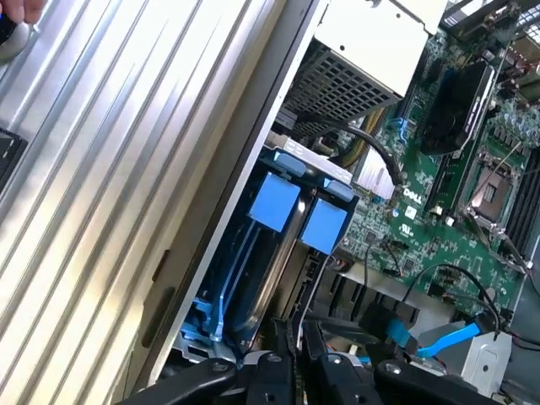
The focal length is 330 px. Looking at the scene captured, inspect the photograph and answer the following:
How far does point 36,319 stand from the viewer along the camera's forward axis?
28.2cm

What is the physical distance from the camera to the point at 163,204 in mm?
314

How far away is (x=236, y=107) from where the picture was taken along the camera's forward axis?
32.1 centimetres

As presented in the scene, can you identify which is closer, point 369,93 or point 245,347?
point 245,347

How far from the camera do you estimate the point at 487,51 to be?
32.3 cm

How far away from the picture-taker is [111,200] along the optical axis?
0.983 ft

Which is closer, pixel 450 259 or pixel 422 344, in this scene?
pixel 422 344

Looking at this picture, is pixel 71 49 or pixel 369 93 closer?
pixel 369 93

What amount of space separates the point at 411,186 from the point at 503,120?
161 mm

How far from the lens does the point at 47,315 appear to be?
0.934 ft

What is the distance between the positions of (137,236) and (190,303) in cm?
17.9

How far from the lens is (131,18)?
0.30m

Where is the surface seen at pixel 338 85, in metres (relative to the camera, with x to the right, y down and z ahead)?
(0.043, -0.074, 0.203)

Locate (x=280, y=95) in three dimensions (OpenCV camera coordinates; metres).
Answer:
(0.006, -0.054, 0.163)

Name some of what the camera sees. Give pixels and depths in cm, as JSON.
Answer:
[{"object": "disk", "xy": [274, 203], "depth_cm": 17.6}]

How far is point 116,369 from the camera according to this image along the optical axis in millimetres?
300

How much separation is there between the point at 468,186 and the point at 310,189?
0.29 metres

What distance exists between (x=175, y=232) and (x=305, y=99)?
172 millimetres
